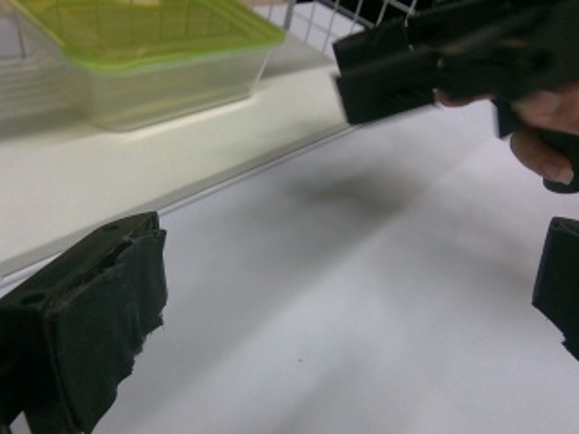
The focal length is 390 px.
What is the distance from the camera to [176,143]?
24.9 centimetres

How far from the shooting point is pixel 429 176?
320 millimetres

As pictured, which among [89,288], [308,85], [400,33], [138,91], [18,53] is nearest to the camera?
[89,288]

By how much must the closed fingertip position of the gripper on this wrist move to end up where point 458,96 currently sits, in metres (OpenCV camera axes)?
(0.049, -0.054, 0.034)

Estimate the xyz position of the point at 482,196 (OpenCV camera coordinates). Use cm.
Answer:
(16.1, -1.7, 31.9)

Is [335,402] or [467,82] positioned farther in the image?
[335,402]

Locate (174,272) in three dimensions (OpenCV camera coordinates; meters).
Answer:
(-0.057, 0.028, 0.200)

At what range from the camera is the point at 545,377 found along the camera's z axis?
20.4 cm

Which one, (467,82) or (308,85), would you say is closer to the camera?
(467,82)

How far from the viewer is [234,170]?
25.1 centimetres

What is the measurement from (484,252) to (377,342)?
0.123m

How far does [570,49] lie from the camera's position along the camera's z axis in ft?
0.460

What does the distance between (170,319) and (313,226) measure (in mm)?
103

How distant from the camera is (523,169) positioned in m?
0.373

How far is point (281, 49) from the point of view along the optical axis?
393mm

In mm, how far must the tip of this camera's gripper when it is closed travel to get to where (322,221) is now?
140

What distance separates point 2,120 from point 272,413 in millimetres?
213

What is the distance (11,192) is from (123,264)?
158mm

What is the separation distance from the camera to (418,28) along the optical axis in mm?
208

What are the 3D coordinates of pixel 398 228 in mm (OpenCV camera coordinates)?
(75, 8, 264)

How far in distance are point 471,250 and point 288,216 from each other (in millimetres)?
130

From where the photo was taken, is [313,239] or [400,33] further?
[313,239]

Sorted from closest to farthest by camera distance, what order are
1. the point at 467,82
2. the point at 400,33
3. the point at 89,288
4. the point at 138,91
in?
the point at 89,288
the point at 467,82
the point at 400,33
the point at 138,91

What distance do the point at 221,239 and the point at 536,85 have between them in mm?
165

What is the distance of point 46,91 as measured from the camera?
25.4 centimetres

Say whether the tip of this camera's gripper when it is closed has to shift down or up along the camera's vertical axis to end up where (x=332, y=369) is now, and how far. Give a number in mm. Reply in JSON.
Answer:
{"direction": "down", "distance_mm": 64}

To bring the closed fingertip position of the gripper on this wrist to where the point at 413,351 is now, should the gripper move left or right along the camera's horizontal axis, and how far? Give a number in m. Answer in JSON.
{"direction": "right", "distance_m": 0.047}
